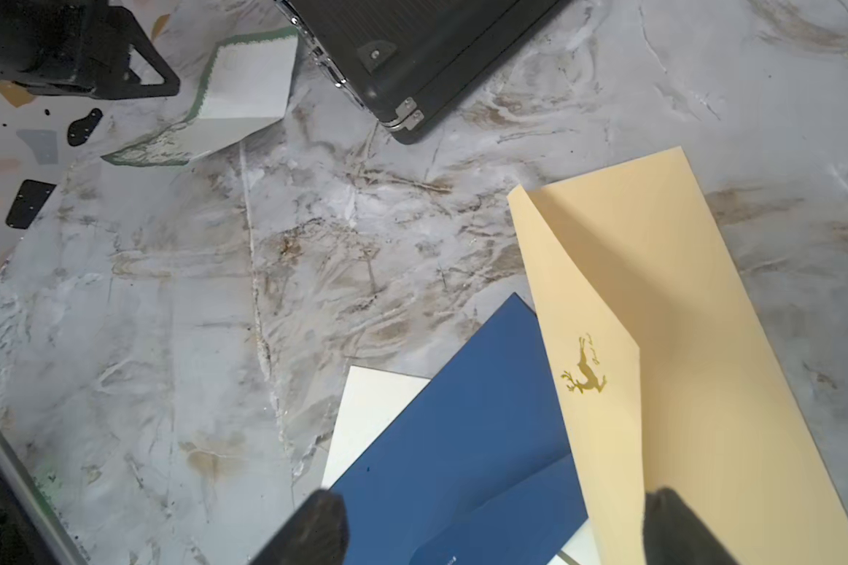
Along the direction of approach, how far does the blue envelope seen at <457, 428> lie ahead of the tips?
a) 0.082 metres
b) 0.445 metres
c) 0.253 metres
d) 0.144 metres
d) 0.144 metres
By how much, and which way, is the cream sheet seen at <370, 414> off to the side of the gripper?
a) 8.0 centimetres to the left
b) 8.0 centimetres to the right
a) 8.0 centimetres to the left
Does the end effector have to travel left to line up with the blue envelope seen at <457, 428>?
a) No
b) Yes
b) Yes
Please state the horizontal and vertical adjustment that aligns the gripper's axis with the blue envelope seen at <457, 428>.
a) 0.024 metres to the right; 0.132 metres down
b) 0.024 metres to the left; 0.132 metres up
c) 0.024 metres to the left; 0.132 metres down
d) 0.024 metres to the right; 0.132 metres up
c) 0.024 metres to the left; 0.132 metres down
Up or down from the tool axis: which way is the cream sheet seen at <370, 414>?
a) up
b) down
b) down
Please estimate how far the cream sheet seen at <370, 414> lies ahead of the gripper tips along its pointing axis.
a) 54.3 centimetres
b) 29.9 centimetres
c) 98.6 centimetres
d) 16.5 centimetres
d) 16.5 centimetres
